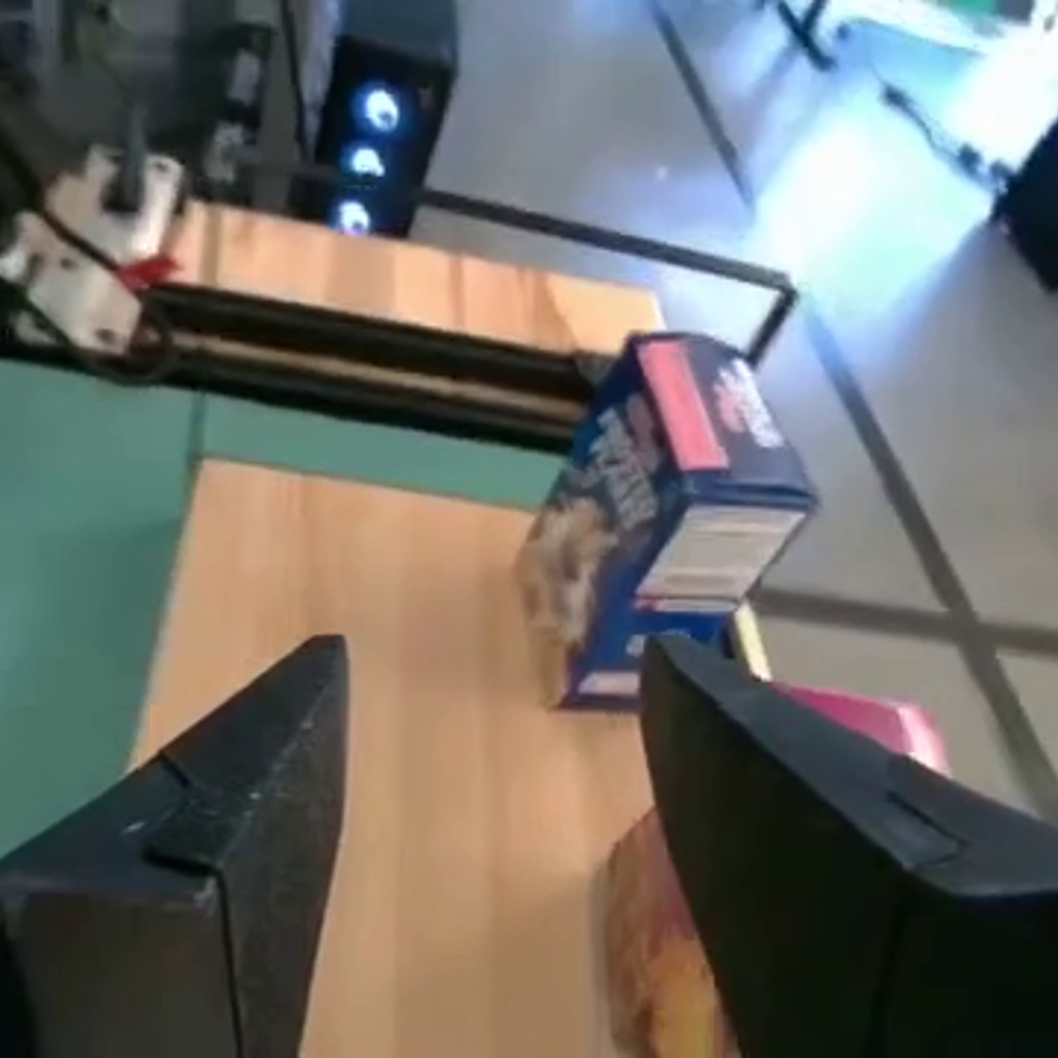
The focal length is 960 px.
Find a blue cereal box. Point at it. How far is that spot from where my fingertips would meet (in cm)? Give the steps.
Where the fingertips would meet: at (523, 683), depth ≈ 10.9 cm
Blue cereal box: at (677, 509), depth ≈ 27.1 cm
Forward = object depth - fingertip depth = 27.1 - 10.9 = 16.2 cm
Right of the fingertips ≈ 5.9 cm
Down from the fingertips ≈ -2.1 cm
Straight-line distance = √(forward² + right² + down²) = √(16.2² + 5.9² + (-2.1)²) = 17.4 cm
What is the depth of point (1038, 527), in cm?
199.4
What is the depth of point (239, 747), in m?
0.076
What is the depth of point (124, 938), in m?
0.043
